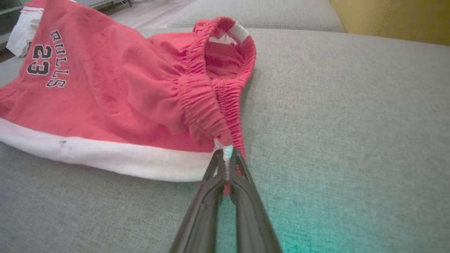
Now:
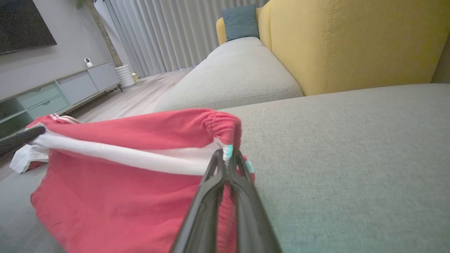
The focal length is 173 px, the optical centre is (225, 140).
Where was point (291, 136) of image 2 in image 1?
[344, 61]
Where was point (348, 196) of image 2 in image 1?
[409, 127]
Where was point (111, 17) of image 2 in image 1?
out of view
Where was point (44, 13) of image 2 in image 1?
out of view
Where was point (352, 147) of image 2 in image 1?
[416, 84]
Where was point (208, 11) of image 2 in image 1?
out of view
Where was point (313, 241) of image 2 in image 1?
[364, 159]
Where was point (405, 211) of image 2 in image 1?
out of view
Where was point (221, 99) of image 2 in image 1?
[251, 22]
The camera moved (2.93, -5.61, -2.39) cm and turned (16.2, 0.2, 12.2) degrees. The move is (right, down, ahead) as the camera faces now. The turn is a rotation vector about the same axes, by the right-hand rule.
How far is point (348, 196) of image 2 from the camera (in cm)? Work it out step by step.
Match in image 1: (409, 127)
Lens distortion: too large to triangulate
Estimated depth ≈ 15.7 cm
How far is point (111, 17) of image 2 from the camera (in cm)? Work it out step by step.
Match in image 1: out of view, so can't triangulate
Estimated depth ≈ 317.4 cm
